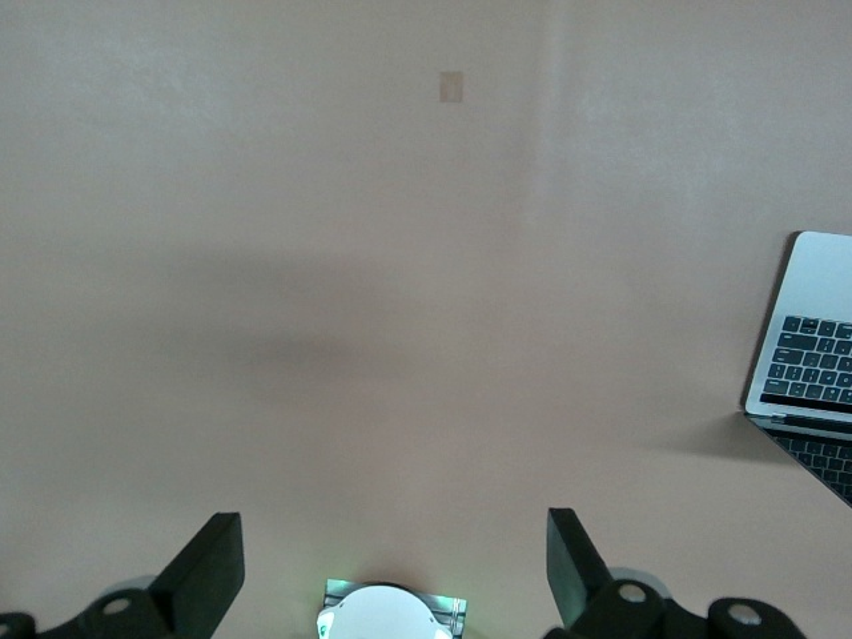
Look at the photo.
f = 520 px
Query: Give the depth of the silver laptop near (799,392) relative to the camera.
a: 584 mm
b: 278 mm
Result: a
